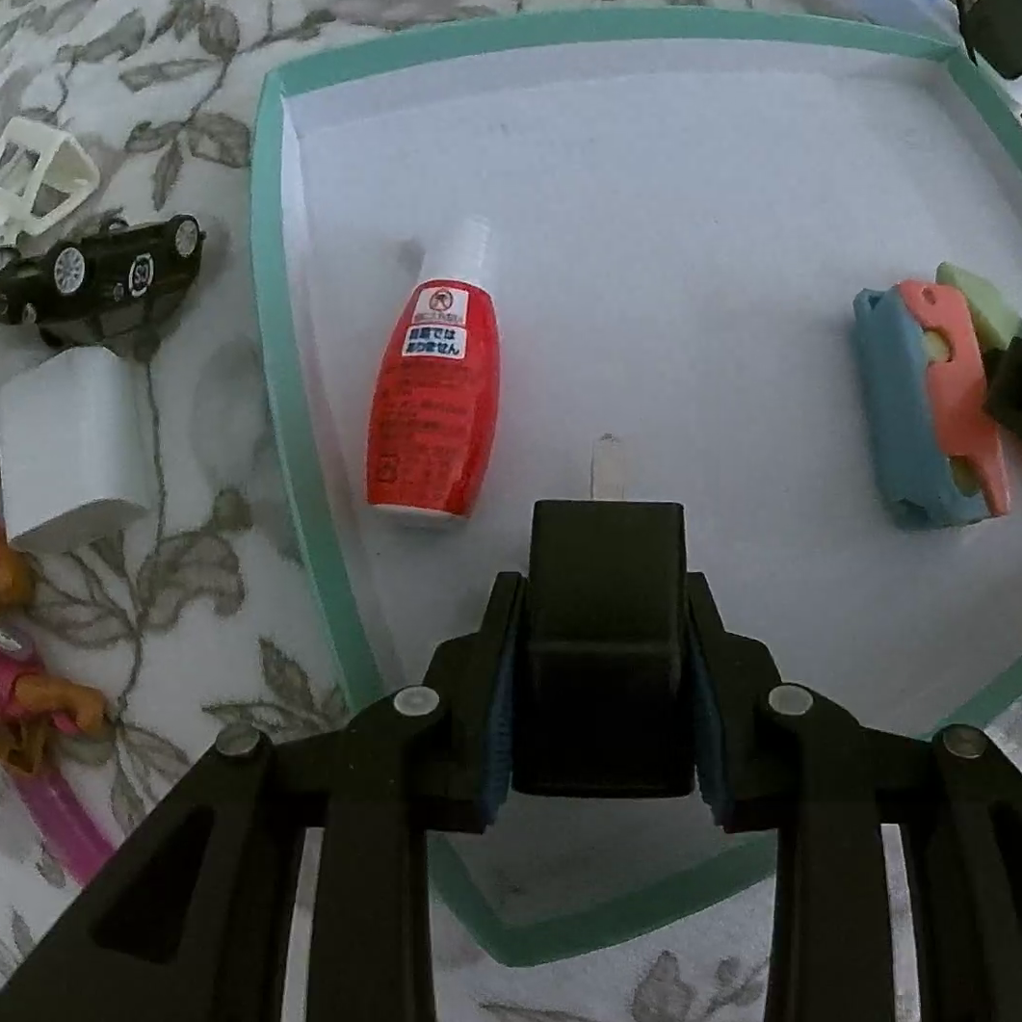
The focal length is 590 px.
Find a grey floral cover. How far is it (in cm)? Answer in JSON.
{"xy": [219, 644], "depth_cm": 11.5}
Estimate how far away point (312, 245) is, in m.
0.143
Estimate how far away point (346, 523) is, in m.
0.122
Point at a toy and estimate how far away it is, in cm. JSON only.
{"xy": [122, 279], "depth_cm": 10.3}
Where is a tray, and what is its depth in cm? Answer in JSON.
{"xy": [690, 184], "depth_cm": 16.8}
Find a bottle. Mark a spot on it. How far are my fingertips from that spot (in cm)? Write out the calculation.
Where the fingertips would meet: at (592, 594), depth: about 13.1 cm
Bottle: at (438, 379), depth: about 11.9 cm
Ahead = object depth - fingertip depth = 11.9 - 13.1 = -1.2 cm
Right of the fingertips: about -3.2 cm
Down from the fingertips: about -4.7 cm
Straight-line distance = sqrt(ahead^2 + right^2 + down^2) = sqrt((-1.2)^2 + (-3.2)^2 + (-4.7)^2) = 5.8 cm
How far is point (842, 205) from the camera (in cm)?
17.9
